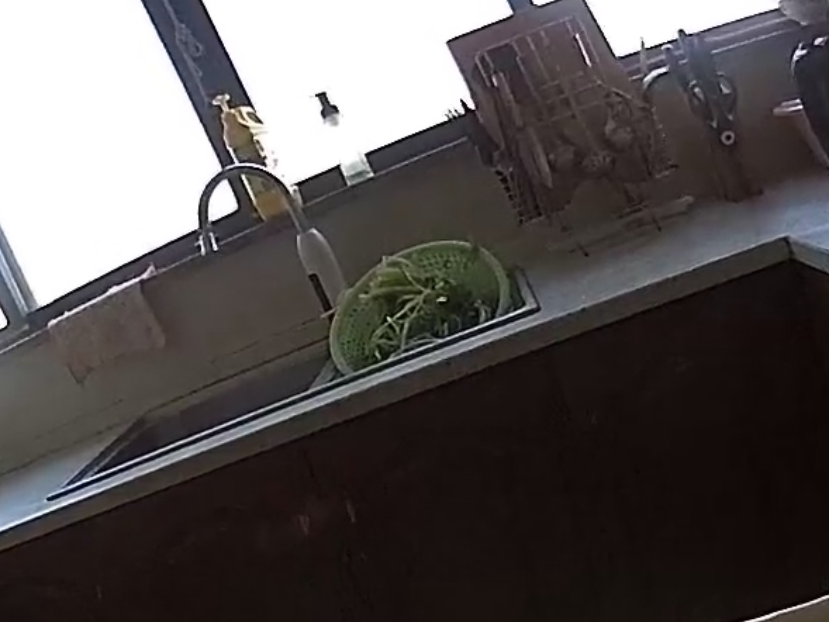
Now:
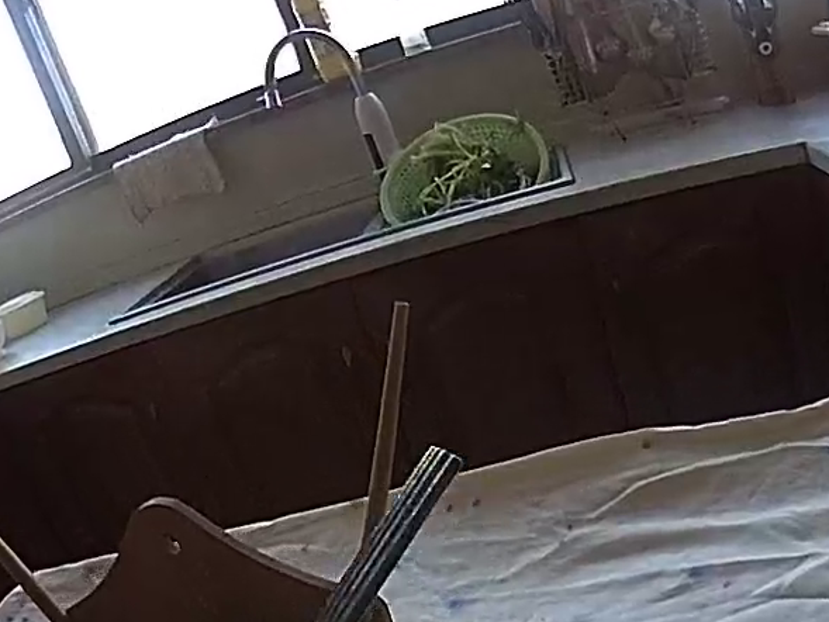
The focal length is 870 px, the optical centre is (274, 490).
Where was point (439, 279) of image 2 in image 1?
[399, 430]
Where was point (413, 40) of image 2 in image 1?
[354, 167]
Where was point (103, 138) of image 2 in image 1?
[38, 295]
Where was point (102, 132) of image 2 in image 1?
[36, 289]
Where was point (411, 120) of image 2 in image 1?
[358, 255]
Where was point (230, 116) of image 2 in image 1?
[166, 264]
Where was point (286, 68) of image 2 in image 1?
[221, 208]
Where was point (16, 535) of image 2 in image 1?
out of view
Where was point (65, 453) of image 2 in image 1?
out of view
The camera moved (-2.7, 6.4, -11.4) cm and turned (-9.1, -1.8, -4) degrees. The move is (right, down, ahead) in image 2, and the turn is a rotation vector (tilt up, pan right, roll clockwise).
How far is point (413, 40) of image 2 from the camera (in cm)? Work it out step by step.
Match in image 1: (354, 167)
Lens distortion: too large to triangulate
Estimated depth ≈ 159.5 cm
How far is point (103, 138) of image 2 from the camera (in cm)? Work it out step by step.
Match in image 1: (38, 295)
Lens distortion: too large to triangulate
Estimated depth ≈ 202.5 cm
